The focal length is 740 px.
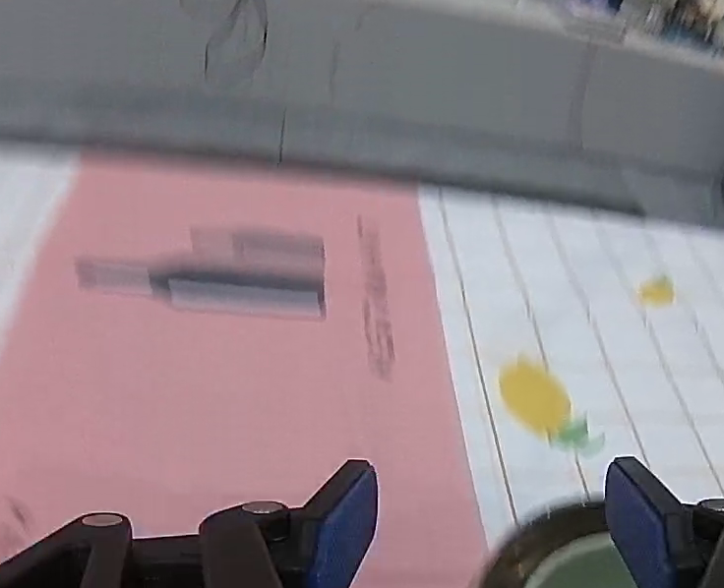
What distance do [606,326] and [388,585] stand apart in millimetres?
275

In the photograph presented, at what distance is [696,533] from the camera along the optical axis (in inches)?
3.83

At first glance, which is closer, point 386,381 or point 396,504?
point 396,504

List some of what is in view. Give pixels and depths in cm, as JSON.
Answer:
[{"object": "pink sheet", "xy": [214, 351], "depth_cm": 44.0}]

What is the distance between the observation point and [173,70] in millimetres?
1446

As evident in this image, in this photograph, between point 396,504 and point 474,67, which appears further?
point 474,67

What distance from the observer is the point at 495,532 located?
36.9cm

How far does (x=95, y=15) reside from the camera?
1.362 metres

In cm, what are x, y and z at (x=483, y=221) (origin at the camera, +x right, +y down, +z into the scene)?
(10.0, -6.0, 60.4)

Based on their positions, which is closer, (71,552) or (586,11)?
(71,552)

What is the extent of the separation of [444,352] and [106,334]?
21.5 cm

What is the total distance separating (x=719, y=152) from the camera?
162.4cm

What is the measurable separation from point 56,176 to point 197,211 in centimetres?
12.8

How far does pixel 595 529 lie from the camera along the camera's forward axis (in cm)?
24.1

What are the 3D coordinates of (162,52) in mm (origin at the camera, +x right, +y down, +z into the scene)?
(-422, -489, 1419)

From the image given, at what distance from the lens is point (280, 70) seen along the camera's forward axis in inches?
57.93

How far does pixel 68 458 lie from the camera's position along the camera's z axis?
0.363 meters

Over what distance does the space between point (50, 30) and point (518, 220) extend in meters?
1.208
